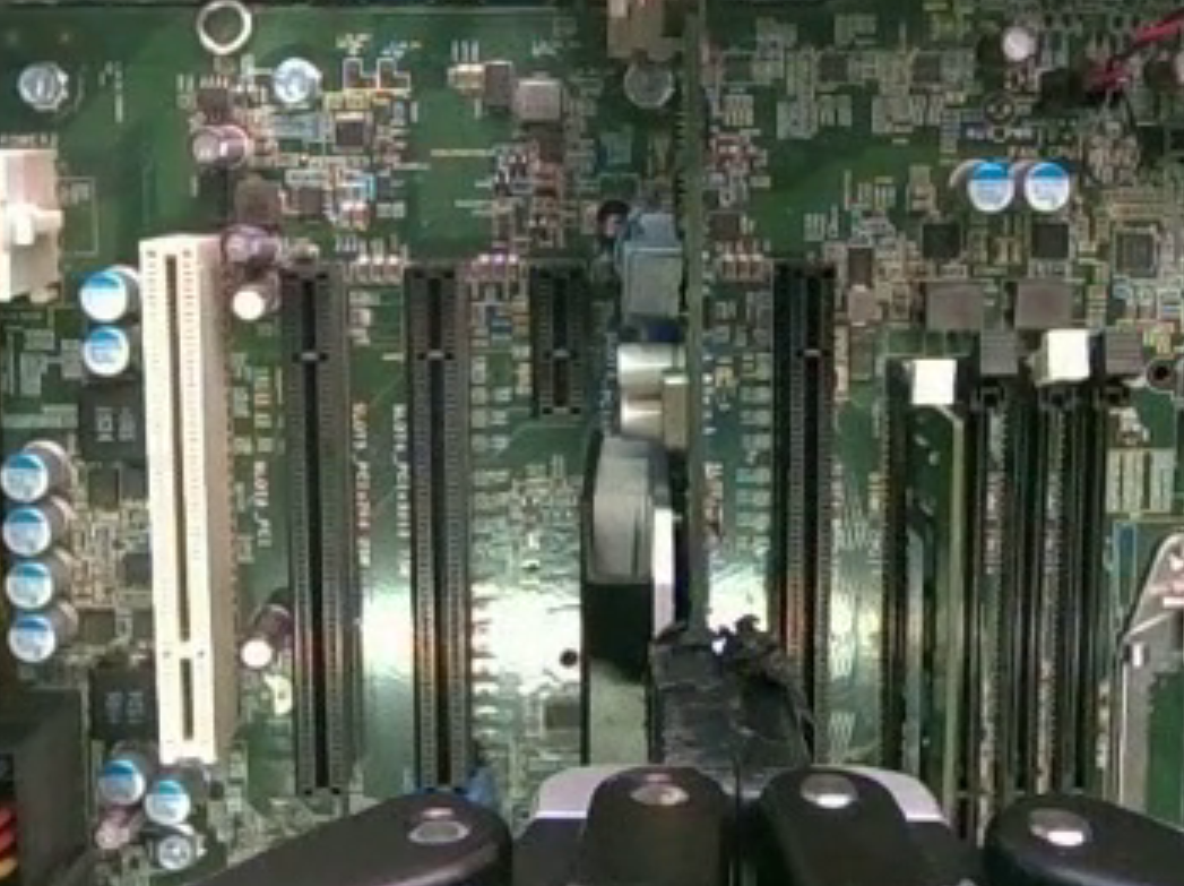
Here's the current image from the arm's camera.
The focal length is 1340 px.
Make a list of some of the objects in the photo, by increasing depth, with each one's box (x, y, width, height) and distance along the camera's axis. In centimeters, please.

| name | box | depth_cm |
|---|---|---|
| white PCI slot | [139, 234, 98, 530] | 21.1 |
| silver capacitor | [0, 496, 71, 61] | 21.8 |
| silver capacitor | [0, 441, 71, 61] | 21.8 |
| silver capacitor | [3, 547, 72, 64] | 21.9 |
| silver capacitor | [7, 604, 71, 61] | 22.0 |
| silver capacitor | [237, 594, 55, 78] | 22.3 |
| black memory slot | [404, 268, 71, 520] | 22.3 |
| silver capacitor | [95, 743, 61, 65] | 22.4 |
| black expansion slot | [529, 265, 65, 153] | 22.4 |
| black memory slot | [770, 265, 65, 444] | 22.4 |
| black expansion slot | [275, 268, 85, 523] | 22.6 |

